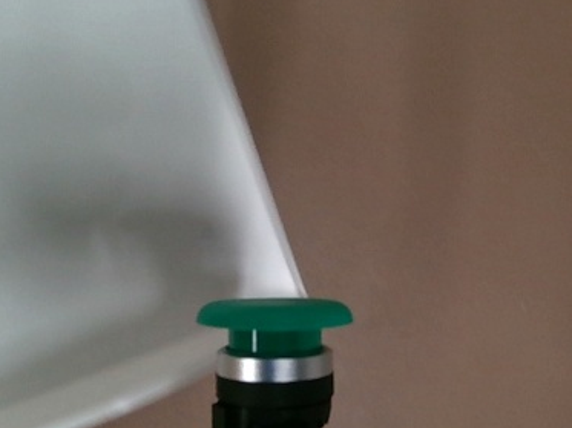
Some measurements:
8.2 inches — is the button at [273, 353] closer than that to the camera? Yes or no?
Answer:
Yes
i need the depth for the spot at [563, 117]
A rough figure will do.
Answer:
14 inches
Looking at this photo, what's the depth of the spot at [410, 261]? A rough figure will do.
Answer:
14 inches
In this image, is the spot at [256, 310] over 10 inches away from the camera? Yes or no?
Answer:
No
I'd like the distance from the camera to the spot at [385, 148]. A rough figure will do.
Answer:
14 inches
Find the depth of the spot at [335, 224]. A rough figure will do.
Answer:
14 inches
